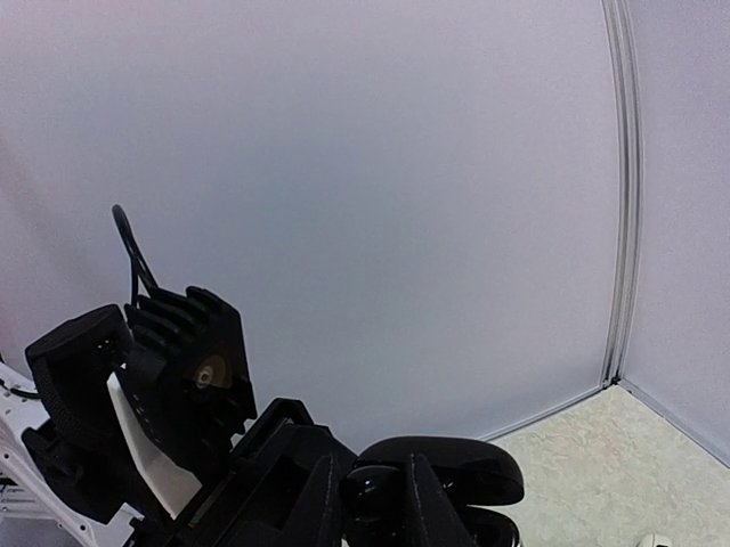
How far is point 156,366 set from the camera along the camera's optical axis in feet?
0.264

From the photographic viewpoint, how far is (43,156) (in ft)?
1.112

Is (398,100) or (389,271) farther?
(389,271)

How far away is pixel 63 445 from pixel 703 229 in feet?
2.419

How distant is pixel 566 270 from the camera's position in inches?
21.84

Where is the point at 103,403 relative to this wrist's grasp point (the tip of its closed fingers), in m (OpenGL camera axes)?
(-0.125, -0.009, -0.054)

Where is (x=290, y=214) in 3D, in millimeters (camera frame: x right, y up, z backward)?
(-86, 65, -432)

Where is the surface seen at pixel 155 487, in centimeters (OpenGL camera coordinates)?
(-7.5, -7.6, -11.0)

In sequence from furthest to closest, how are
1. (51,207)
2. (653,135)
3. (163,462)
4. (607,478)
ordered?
(653,135), (607,478), (51,207), (163,462)

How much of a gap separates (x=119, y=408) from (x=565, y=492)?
0.539m

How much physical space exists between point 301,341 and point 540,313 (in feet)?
1.188

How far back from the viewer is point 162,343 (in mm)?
83

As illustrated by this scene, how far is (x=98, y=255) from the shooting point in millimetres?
390

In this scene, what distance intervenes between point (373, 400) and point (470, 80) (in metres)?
0.448

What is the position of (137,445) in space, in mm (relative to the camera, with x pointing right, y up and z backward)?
(-74, -56, -103)

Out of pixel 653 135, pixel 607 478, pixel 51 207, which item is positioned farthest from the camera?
pixel 653 135

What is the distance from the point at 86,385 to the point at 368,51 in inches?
16.54

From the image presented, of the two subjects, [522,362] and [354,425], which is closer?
[354,425]

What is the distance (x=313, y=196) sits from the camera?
0.433 m

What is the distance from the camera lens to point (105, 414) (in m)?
0.147

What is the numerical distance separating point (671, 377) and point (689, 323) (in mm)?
110

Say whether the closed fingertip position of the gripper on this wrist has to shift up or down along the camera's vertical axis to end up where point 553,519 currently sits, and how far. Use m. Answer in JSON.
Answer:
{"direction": "down", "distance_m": 0.263}

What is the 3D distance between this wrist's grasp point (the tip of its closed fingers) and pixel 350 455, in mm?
47

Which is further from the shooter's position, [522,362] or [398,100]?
[522,362]

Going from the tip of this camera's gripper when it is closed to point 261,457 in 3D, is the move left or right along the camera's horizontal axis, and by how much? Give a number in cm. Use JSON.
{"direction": "left", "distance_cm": 4.2}

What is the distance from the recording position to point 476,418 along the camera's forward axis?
59.1 cm

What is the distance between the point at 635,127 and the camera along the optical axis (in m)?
0.489
